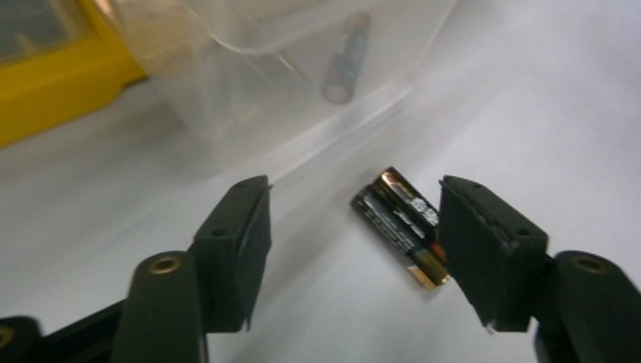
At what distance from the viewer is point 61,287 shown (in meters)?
0.118

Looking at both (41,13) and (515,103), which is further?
(515,103)

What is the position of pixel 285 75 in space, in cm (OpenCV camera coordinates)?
(-1.1, -3.4, 10.9)

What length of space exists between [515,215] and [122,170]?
5.68 inches

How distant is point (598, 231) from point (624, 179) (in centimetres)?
4.4

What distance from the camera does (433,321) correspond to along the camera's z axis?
134 millimetres

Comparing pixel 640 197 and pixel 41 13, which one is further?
pixel 640 197

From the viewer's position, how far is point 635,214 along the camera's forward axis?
0.179 m

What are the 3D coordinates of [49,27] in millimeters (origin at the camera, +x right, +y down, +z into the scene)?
(-107, -61, 132)

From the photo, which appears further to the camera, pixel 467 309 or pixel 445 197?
pixel 467 309

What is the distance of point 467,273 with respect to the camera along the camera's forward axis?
0.087 m

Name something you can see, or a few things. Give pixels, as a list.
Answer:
- clear drawer (249, 74)

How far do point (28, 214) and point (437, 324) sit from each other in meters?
0.164

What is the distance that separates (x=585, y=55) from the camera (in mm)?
241

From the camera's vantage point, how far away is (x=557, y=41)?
0.801 feet

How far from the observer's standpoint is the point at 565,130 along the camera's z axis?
201mm

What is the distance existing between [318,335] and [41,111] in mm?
142

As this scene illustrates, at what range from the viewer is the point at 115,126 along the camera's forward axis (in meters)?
0.151
